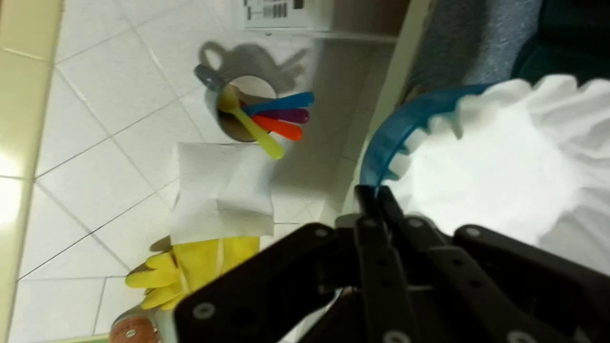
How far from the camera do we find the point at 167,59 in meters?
0.51

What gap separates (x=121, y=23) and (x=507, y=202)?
0.49 m

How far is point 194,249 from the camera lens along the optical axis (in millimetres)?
593

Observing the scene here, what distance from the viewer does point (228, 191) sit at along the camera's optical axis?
2.039 ft

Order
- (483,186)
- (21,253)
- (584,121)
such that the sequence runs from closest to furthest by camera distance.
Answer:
(584,121)
(483,186)
(21,253)

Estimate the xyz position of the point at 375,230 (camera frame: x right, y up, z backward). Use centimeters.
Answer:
(2.4, -2.0, -12.3)

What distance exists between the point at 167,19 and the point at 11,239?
365mm

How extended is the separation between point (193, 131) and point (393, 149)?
462mm

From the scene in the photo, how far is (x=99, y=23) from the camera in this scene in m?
0.45

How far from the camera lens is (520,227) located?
213mm

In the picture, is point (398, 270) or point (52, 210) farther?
point (52, 210)

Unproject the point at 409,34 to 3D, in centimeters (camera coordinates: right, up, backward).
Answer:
(7.9, 10.7, -27.0)

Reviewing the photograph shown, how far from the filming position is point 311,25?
38.0 cm

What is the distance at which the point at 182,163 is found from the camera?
1.819 feet

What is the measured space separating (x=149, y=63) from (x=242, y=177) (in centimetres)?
23.9

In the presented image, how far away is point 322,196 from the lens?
769 millimetres

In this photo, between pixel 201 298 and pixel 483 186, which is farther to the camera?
pixel 483 186

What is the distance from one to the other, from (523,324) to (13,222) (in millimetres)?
584

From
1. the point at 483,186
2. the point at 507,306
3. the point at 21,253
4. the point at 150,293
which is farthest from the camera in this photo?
the point at 150,293

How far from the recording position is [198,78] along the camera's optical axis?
49.3cm

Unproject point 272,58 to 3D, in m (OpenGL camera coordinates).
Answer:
(-0.061, 0.196, -0.600)

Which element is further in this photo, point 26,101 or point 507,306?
point 26,101

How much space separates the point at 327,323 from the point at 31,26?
50.8 cm
